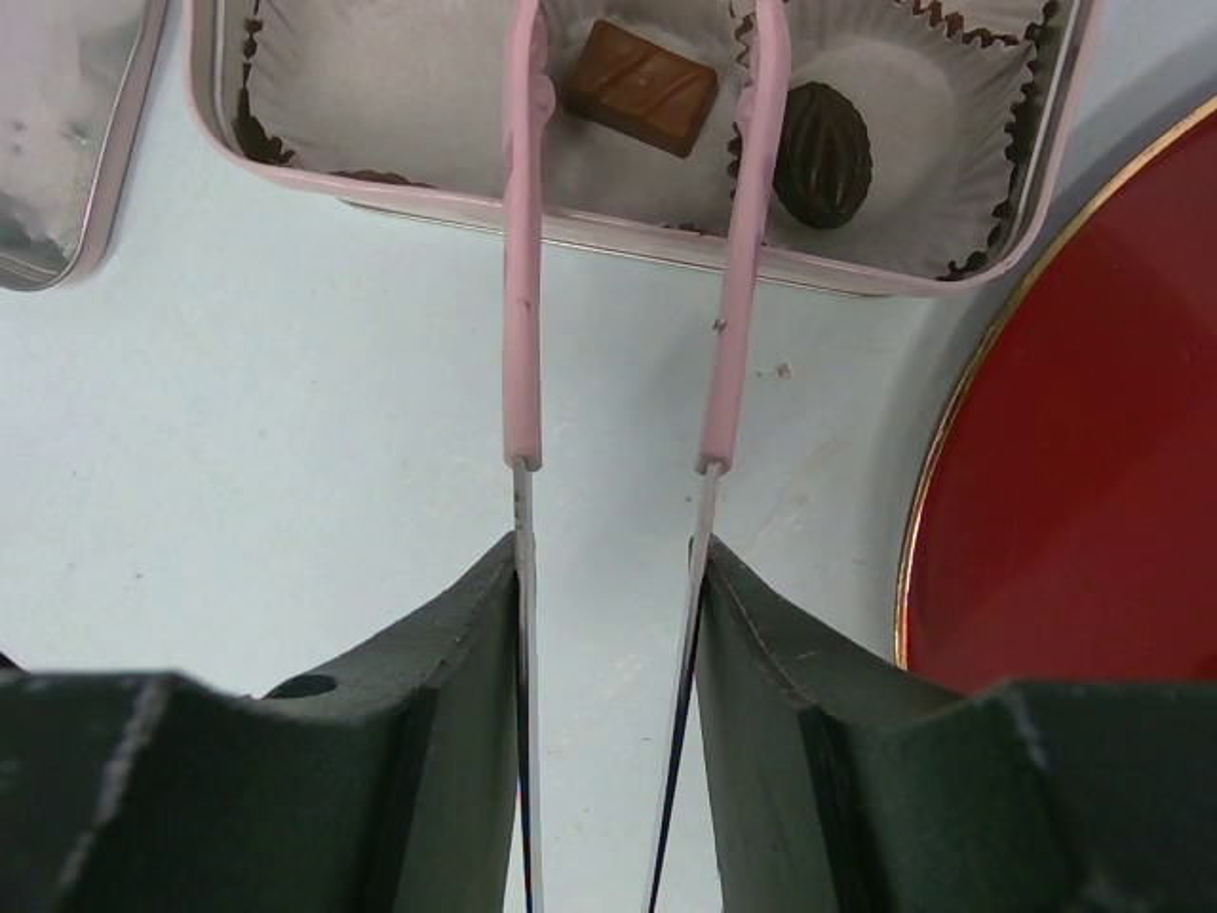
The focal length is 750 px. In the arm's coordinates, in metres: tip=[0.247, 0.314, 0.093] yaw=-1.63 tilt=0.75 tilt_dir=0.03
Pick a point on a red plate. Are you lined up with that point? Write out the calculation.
Red plate: at (1062, 537)
Where the gripper would land if lowered vertically: (636, 480)
Gap right in the image ~ 0.123 m
Gap up in the image ~ -0.016 m
Image right, in the arm's axes = (cos(yaw), sin(yaw)) = (cos(-1.63), sin(-1.63)) = (-0.059, -0.998)
Image up, in the arm's axes = (-sin(yaw), cos(yaw)) = (0.998, -0.059)
Move = gap right * image right + gap up * image up = 0.123 * (-0.059, -0.998) + (-0.016) * (0.998, -0.059) = (-0.023, -0.122) m
New position = tip + move = (0.247, 0.314) + (-0.023, -0.122) = (0.224, 0.192) m
Distance to move = sqrt((-0.023)**2 + (-0.122)**2) = 0.124 m
Lined up (within 0.02 m)? 0.124 >= 0.02, so no
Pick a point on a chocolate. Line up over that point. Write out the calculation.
Chocolate: at (628, 84)
Where the gripper would land if lowered vertically: (636, 480)
Gap right in the image ~ 0.001 m
Gap up in the image ~ 0.103 m
Image right, in the arm's axes = (cos(yaw), sin(yaw)) = (cos(-1.63), sin(-1.63)) = (-0.059, -0.998)
Image up, in the arm's axes = (-sin(yaw), cos(yaw)) = (0.998, -0.059)
Move = gap right * image right + gap up * image up = 0.001 * (-0.059, -0.998) + 0.103 * (0.998, -0.059) = (0.103, -0.007) m
New position = tip + move = (0.247, 0.314) + (0.103, -0.007) = (0.350, 0.307) m
Distance to move = sqrt(0.103**2 + (-0.007)**2) = 0.103 m
Already lined up (within 0.02 m)? 0.103 >= 0.02, so no
